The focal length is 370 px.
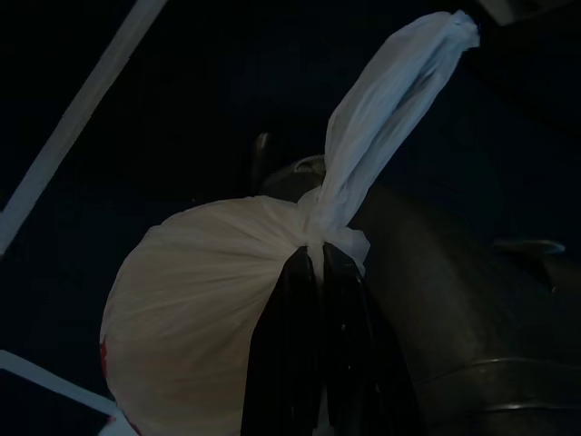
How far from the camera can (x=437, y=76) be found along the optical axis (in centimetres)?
11.1

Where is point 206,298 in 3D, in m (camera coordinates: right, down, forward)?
(-0.028, 0.026, 0.117)

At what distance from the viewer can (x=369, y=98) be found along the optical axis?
0.104 m

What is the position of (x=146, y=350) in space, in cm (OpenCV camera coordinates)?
(-4.7, 4.2, 11.7)

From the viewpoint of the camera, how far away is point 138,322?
12.0 centimetres

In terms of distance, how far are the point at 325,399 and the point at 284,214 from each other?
0.202 ft

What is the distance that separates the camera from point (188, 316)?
0.383 ft

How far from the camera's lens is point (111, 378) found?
120 mm

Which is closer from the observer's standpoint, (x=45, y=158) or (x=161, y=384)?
(x=161, y=384)

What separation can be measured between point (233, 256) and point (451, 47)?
9.2 cm

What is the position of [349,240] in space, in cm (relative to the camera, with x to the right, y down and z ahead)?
(1.7, 0.7, 11.5)

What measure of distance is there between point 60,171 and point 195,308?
0.579m

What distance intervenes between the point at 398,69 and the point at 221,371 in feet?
0.339

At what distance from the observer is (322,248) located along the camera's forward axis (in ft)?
0.364

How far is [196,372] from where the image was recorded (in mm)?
114

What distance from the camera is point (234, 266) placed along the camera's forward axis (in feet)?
0.391

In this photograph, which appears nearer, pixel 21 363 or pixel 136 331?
pixel 136 331

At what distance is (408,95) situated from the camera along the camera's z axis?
0.111 meters

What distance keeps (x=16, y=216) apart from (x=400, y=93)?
0.670 m

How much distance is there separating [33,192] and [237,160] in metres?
0.323
